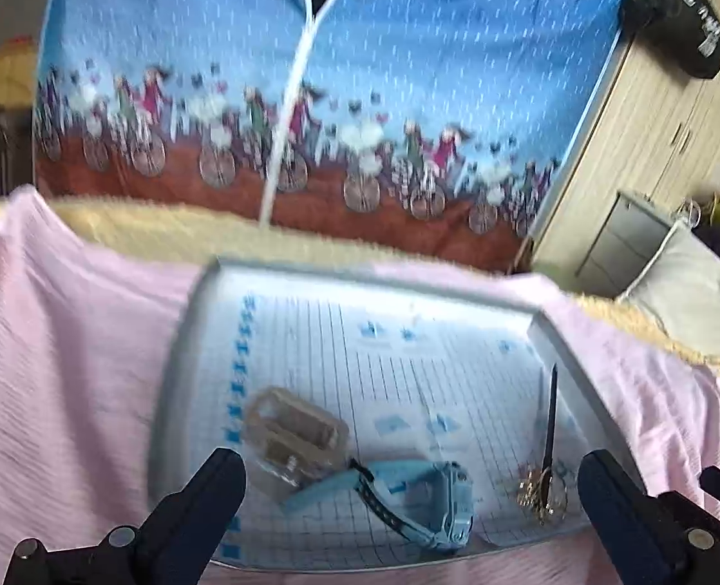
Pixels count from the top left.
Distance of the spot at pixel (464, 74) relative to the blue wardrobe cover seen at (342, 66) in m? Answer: 0.282 m.
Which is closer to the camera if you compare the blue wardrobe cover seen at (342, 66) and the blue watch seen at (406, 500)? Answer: The blue watch.
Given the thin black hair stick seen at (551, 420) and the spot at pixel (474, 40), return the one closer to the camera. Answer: The thin black hair stick seen at (551, 420).
